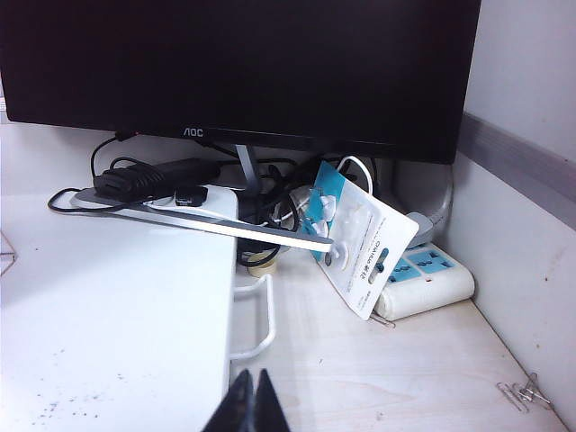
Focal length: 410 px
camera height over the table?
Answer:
The camera is at 256 mm.
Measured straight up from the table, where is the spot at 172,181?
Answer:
Its height is 81 mm.
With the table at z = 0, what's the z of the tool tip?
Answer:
The tips are 181 mm up.
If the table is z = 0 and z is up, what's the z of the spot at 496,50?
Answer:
It's 228 mm up.
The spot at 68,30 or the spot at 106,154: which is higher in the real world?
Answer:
It's the spot at 68,30.
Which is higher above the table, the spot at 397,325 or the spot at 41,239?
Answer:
The spot at 41,239 is higher.
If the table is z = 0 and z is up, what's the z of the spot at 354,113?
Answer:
It's 171 mm up.
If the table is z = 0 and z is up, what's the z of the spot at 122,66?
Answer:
Its height is 210 mm.
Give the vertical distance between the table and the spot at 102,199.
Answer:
It's 73 mm up.
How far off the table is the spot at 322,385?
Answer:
It's 0 mm up.
